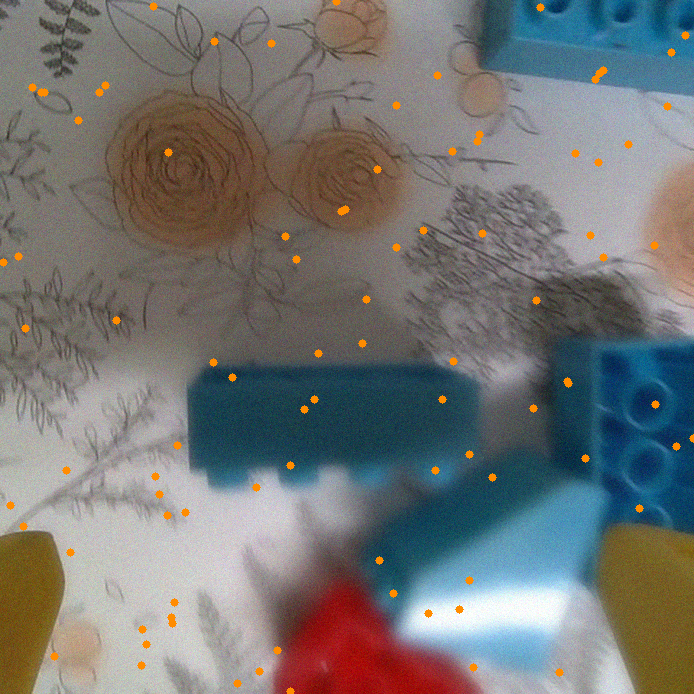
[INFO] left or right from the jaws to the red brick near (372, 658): right
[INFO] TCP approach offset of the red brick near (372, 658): 2 centimetres
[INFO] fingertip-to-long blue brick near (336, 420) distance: 3 centimetres
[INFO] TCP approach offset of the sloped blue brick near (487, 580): 2 centimetres
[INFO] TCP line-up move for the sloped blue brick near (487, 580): right 4 centimetres, down 3 centimetres
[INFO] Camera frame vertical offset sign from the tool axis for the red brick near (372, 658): down
